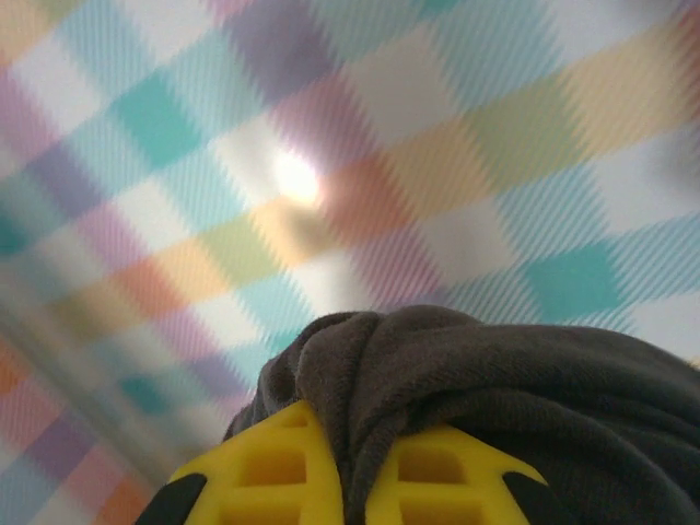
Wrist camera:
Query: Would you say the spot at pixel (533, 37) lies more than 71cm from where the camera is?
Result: Nope
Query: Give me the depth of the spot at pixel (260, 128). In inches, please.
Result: 18.0in
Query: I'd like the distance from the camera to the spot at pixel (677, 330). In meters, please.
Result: 0.464m
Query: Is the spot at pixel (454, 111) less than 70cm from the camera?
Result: Yep
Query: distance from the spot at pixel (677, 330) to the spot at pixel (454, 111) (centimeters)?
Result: 34.4cm
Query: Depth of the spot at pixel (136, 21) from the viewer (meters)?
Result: 0.431m
